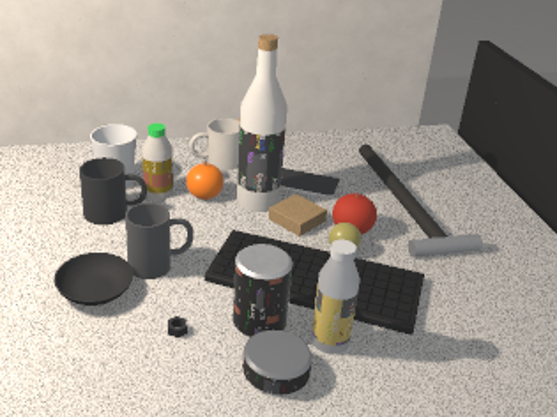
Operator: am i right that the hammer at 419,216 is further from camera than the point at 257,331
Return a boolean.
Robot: True
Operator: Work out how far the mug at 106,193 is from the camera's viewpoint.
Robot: 1093 millimeters.
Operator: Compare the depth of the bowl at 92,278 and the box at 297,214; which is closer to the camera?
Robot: The bowl.
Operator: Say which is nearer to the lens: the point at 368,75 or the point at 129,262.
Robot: The point at 129,262.
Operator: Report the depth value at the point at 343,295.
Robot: 866 millimeters.
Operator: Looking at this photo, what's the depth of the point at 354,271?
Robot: 865 millimeters.
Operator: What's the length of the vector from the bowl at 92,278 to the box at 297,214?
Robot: 358 millimeters.
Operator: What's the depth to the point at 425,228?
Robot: 1158 millimeters.
